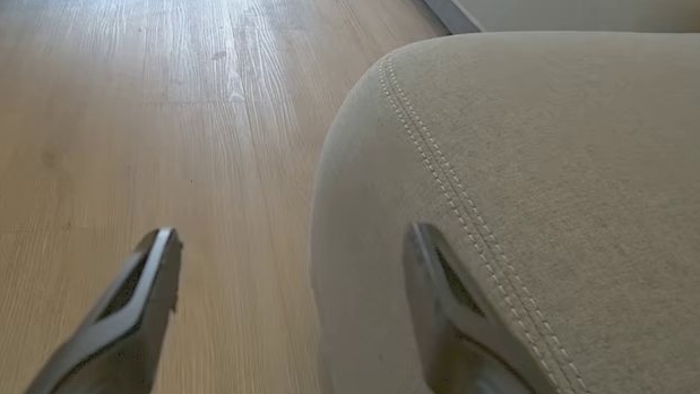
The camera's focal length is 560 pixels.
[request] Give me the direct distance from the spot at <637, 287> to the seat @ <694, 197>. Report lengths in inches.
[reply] They're about 2.7 inches apart.
